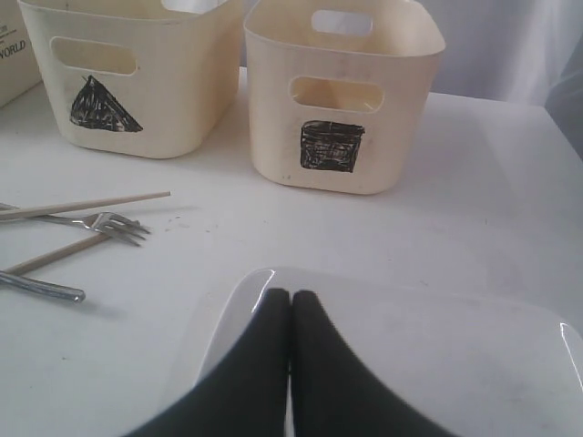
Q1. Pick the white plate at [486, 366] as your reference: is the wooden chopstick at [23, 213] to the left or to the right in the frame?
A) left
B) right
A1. A)

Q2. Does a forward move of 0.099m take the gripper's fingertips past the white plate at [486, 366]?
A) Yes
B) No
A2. B)

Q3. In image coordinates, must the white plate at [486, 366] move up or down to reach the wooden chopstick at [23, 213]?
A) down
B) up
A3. B)

